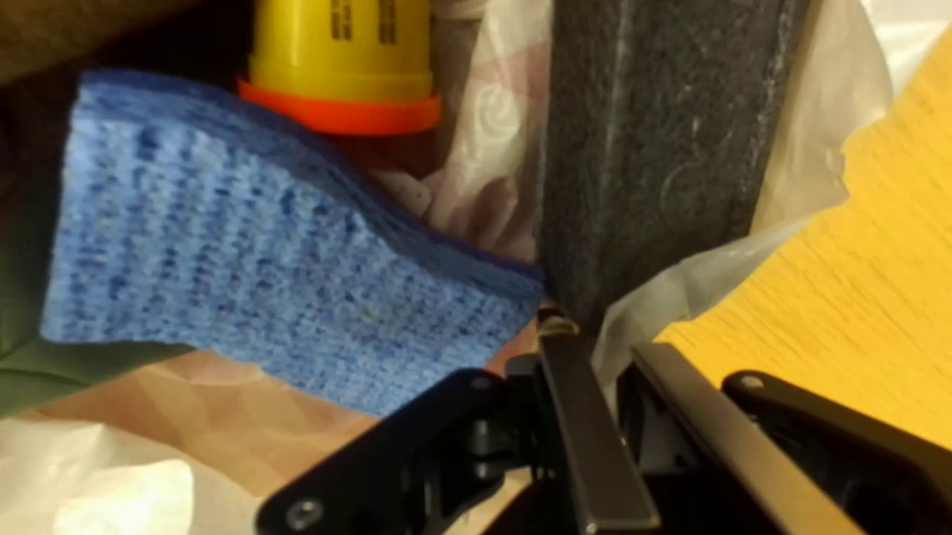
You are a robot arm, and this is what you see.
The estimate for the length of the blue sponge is 105 millimeters.
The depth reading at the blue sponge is 120 millimeters.
